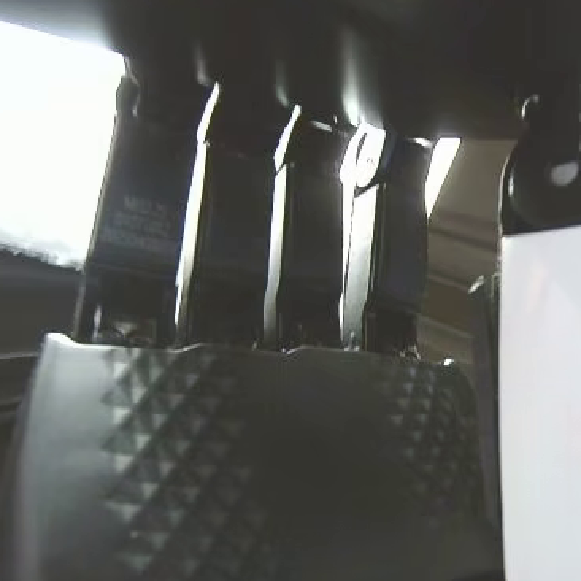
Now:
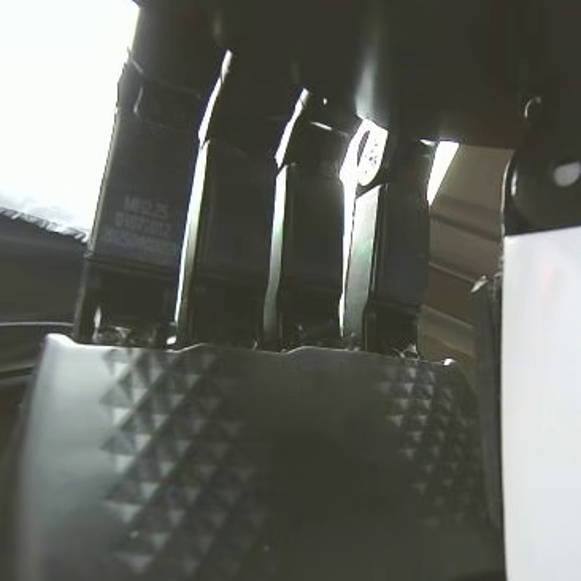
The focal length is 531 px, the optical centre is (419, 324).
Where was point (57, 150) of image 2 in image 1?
[54, 186]
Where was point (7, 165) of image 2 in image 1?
[6, 203]
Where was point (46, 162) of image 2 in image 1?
[44, 198]
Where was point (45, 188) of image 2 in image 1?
[44, 223]
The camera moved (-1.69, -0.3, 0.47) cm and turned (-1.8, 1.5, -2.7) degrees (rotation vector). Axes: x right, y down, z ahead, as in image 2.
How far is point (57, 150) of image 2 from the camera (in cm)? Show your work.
Match in image 1: (54, 186)
Lens distortion: too large to triangulate
Estimated depth ≈ 36.7 cm
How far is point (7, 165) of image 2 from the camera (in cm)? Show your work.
Match in image 1: (6, 203)
Lens distortion: too large to triangulate
Estimated depth ≈ 35.0 cm
